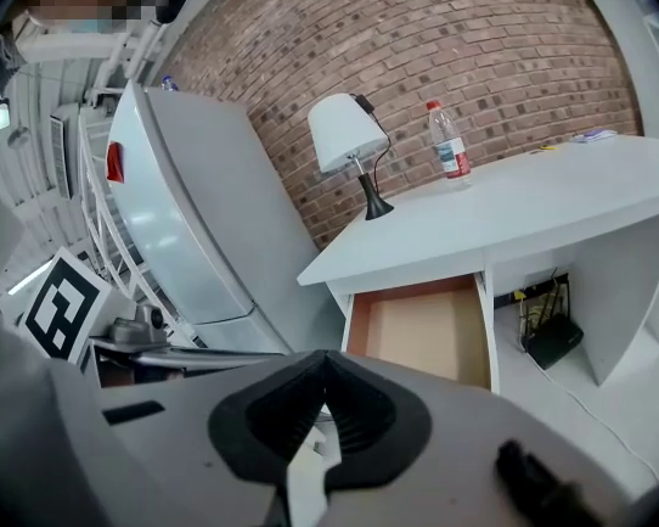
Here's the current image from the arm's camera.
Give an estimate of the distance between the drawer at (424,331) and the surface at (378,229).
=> Looks like 26.9cm.
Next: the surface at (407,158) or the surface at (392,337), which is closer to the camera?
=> The nearer one is the surface at (392,337).
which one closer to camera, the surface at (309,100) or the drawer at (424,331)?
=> The nearer one is the drawer at (424,331).
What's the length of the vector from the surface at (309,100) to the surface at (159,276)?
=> I get 101.8cm.
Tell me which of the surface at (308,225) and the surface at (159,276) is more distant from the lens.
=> I'd go with the surface at (308,225).
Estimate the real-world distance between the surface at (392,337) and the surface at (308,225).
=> Roughly 73.1cm.
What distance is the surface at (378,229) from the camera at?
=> Roughly 42.9cm from the viewpoint.
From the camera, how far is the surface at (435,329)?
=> The depth is 38.3cm.
